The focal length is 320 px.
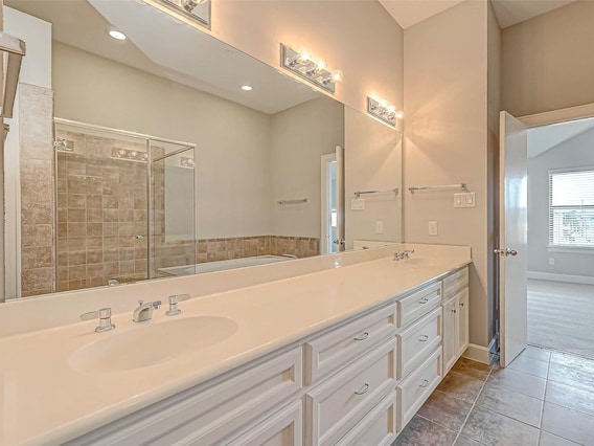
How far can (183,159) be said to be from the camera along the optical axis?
1331mm

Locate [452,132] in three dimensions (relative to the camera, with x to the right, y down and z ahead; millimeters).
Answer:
(1327, -773, 2715)

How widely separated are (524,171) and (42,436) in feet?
11.4

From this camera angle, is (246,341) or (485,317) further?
(485,317)

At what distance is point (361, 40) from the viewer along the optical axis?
2422mm

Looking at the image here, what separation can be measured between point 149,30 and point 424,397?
224 cm

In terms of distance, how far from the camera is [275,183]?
171cm

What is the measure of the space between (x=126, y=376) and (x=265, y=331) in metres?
0.39

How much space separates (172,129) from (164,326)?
769mm

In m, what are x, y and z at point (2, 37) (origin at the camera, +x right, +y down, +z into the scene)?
(-0.48, -0.31, 0.52)

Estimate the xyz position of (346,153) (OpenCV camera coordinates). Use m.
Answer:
(0.36, -0.50, 2.30)

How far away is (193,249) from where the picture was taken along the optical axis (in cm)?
137

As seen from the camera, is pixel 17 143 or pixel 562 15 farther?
pixel 562 15

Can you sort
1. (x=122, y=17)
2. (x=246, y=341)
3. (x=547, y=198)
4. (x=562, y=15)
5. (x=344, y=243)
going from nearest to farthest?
(x=246, y=341), (x=122, y=17), (x=344, y=243), (x=562, y=15), (x=547, y=198)

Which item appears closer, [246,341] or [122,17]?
[246,341]

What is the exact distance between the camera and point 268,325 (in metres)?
1.02

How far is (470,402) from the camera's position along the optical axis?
200cm

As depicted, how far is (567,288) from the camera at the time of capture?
5.13m

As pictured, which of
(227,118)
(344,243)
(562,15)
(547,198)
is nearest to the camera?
(227,118)

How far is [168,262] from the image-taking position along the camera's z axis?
127 centimetres

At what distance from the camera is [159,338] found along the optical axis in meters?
1.04

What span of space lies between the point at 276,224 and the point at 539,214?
21.1 feet

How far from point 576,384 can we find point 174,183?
2889 mm
